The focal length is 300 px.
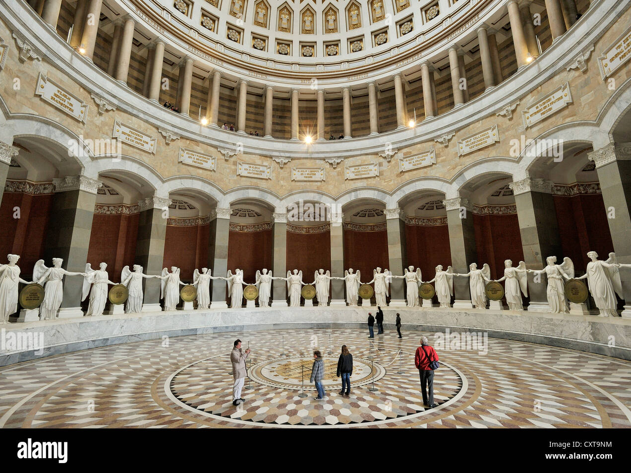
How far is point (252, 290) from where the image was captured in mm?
13760

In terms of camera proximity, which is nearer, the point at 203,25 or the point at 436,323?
the point at 436,323

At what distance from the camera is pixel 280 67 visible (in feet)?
59.1

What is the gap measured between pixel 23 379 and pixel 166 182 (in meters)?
9.29

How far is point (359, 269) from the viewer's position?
1790cm

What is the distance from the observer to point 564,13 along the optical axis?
1138cm

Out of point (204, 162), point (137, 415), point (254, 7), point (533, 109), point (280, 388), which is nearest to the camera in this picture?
point (137, 415)

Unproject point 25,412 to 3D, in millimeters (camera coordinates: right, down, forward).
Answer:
(-3818, 2318, 3973)

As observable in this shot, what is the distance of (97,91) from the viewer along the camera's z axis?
36.2 feet

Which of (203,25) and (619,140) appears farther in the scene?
(203,25)

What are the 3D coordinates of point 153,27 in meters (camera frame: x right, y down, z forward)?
(-7.60, -9.82, 14.16)

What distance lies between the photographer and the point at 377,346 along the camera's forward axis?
8.58 metres

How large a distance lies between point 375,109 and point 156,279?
14091mm

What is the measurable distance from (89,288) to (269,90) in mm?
13250

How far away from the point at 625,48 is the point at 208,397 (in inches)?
500

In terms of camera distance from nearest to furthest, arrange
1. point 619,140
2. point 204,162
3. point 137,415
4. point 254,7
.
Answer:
1. point 137,415
2. point 619,140
3. point 204,162
4. point 254,7

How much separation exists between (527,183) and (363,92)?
11230 millimetres

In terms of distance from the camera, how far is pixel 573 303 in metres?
9.02

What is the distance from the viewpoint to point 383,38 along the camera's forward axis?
1782 centimetres

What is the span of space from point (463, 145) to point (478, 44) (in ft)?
20.1

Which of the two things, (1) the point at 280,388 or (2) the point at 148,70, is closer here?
(1) the point at 280,388

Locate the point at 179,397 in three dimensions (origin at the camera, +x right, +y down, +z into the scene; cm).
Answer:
(-207, 247, 461)

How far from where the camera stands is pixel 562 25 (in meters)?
10.8
